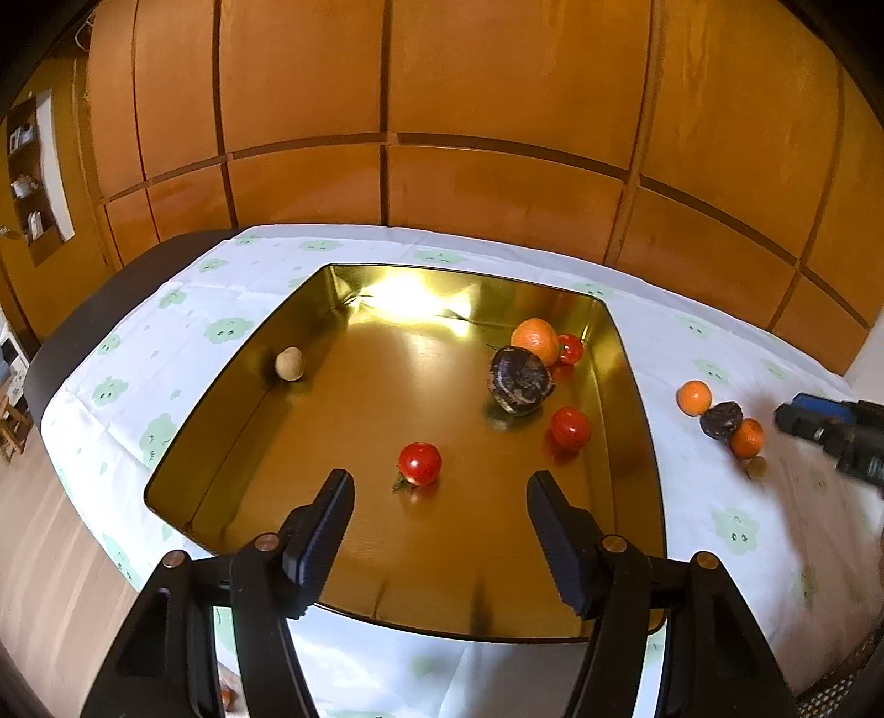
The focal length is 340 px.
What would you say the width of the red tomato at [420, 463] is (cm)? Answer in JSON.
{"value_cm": 2.5}

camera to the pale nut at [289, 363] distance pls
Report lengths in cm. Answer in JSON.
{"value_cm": 25.1}

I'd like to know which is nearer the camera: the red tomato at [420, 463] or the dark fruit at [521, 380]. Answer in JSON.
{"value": "red tomato"}

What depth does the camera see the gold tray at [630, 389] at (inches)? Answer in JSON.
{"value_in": 8.2}

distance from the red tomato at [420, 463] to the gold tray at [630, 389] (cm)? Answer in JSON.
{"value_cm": 14.9}

